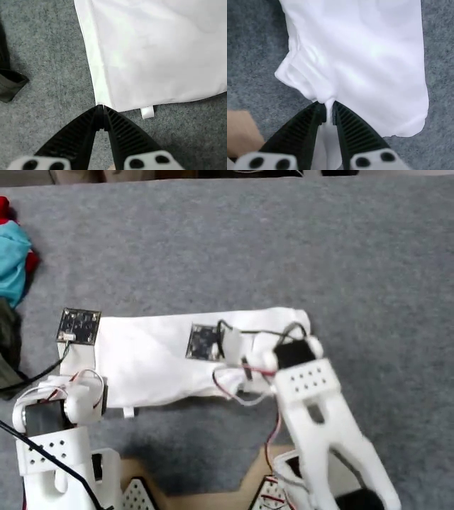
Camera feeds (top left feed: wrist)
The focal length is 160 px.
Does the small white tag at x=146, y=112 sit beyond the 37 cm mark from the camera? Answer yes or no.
No

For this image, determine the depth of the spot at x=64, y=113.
Approximately 20.8 cm

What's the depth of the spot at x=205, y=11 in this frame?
Approximately 17.8 cm

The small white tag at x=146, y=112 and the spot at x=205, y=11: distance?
Approximately 13.0 cm

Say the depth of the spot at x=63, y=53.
Approximately 20.5 cm

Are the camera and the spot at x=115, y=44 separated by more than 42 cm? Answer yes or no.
No

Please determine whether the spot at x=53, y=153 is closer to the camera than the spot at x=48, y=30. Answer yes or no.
Yes

